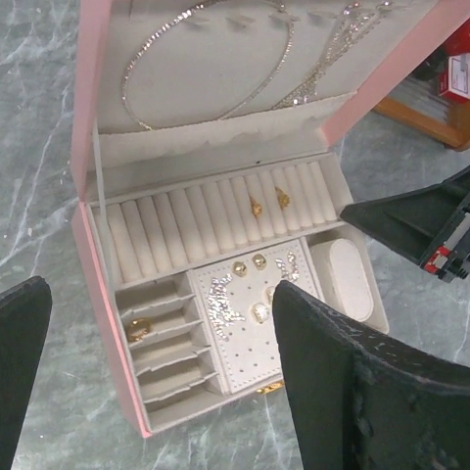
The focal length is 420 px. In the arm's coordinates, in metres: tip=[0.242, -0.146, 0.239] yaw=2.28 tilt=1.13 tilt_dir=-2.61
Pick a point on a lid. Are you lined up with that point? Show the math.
Lid: at (262, 63)
Spot straight below the gripper: (75, 310)
Error right in the image ≈ 0.080 m
Error up in the image ≈ 0.144 m
Image right, in the arm's axes = (cos(yaw), sin(yaw)) = (cos(2.28), sin(2.28)) = (-0.651, 0.759)
Image up, in the arm's axes = (-sin(yaw), cos(yaw)) = (-0.759, -0.651)
Move = error right × image right + error up × image up = 0.080 × (-0.651, 0.759) + 0.144 × (-0.759, -0.651) = (-0.161, -0.033) m
New position = tip + move = (0.242, -0.146) + (-0.161, -0.033) = (0.081, -0.179) m
Length of the move = √((-0.161)² + (-0.033)²) = 0.164 m
Lined up (within 0.02 m)? 0.164 ≥ 0.02, so no
